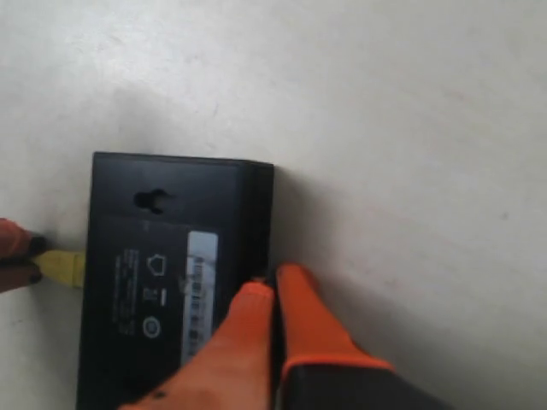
Input: Depth to point (26, 288), please.
Output: approximately 17.6 cm
Input: Give a pixel on the box, and its distance along the optical axis in centimetres.
Output: (163, 283), 12.2 cm
Input: Please report the distance between the lens and point (305, 29).
Output: approximately 13.6 cm
